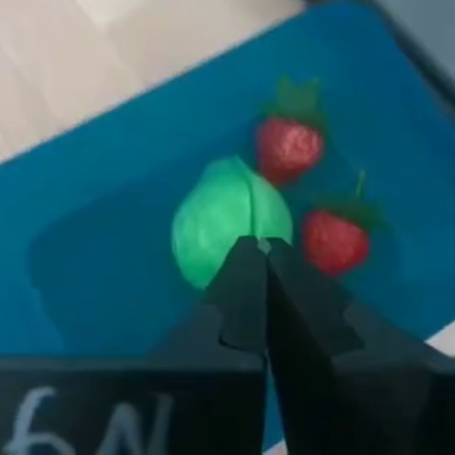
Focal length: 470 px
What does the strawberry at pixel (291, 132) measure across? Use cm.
3.0 cm
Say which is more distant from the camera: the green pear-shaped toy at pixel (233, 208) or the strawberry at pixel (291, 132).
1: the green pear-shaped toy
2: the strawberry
2
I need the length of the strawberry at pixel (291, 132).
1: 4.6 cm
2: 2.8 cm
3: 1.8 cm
1
